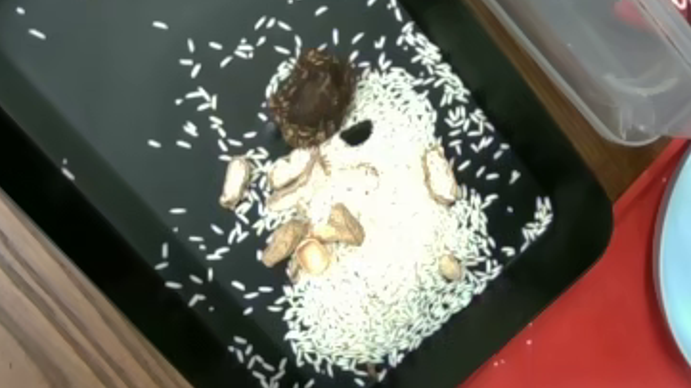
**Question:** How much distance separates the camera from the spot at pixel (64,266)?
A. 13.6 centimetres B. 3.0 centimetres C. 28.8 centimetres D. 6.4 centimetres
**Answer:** C

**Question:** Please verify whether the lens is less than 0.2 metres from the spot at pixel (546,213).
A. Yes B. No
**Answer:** B

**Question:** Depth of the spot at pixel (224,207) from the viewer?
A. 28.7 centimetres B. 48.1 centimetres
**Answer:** A

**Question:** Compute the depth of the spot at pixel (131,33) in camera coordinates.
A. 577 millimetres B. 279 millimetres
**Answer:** B

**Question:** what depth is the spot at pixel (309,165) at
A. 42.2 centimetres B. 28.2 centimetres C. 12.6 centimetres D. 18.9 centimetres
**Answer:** B

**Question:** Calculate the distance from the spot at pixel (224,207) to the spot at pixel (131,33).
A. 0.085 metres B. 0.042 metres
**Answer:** A

